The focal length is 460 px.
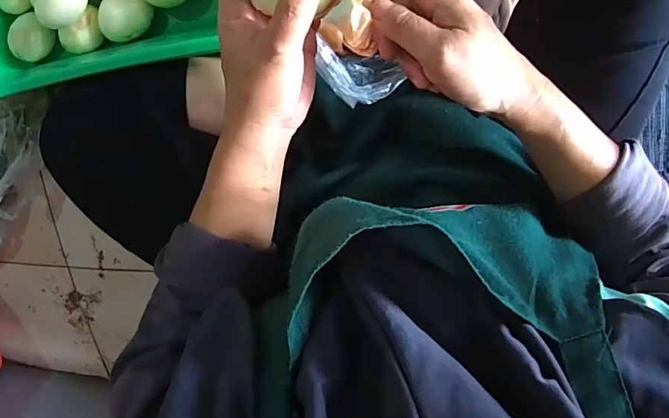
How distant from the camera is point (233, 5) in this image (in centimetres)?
27.1

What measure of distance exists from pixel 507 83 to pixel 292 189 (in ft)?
0.764

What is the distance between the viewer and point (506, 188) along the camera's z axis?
0.368m

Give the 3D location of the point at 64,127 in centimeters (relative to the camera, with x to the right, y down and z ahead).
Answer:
(-27.2, -7.9, 40.4)

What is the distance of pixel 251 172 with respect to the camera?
0.309 metres

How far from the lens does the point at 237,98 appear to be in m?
0.283

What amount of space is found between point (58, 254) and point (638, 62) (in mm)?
772

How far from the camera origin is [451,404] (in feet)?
0.556

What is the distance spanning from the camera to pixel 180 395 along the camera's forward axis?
240 mm

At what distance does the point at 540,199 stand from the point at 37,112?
0.572 meters

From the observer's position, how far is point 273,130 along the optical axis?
0.980 ft

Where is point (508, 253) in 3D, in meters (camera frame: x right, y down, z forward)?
(0.101, 0.027, 0.257)

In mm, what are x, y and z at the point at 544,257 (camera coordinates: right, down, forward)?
(126, 30, 257)

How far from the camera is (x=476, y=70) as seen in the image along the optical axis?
24.5cm

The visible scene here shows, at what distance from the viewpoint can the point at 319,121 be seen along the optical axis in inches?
16.98
